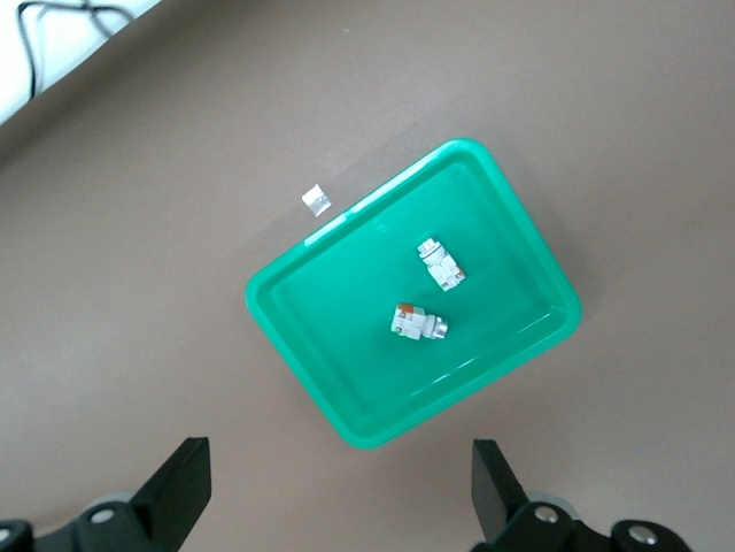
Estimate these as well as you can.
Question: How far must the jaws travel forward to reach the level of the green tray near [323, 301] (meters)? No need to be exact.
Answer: 0.39 meters

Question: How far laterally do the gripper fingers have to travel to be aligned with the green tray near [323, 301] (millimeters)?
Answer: 50 millimeters to the left

